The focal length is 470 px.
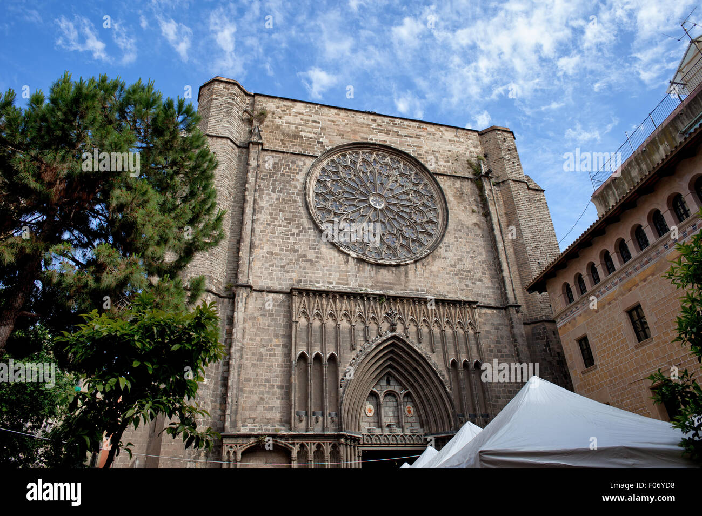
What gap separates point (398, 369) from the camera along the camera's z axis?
13671 mm

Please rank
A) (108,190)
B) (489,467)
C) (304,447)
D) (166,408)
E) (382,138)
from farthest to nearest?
(382,138), (304,447), (108,190), (166,408), (489,467)

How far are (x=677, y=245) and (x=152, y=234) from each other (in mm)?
8308

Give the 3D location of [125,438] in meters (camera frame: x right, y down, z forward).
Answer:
(-5.21, 4.17, 10.92)

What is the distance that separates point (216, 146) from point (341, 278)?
5.89 meters

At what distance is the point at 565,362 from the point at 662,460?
10945 mm

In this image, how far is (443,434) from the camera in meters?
12.7

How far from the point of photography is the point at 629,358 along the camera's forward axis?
36.1 feet

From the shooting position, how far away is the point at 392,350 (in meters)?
13.6

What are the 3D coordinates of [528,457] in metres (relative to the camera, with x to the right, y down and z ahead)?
(1.65, 1.86, 4.42)

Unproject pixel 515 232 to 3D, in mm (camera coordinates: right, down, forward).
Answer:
(5897, -913, 17004)

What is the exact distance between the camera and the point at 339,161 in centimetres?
1700

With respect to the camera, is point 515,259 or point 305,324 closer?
point 305,324

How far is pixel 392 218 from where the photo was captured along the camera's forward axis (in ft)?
53.6

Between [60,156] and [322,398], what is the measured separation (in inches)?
314

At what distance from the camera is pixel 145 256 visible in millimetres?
8990

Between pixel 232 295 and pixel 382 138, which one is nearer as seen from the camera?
pixel 232 295

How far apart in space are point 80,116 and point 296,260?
7172 millimetres

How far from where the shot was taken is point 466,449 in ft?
17.9

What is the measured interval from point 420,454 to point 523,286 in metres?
6.64

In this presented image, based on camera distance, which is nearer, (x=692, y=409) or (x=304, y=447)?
(x=692, y=409)

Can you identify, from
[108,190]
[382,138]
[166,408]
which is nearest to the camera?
[166,408]

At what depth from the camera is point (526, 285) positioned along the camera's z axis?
15.9m
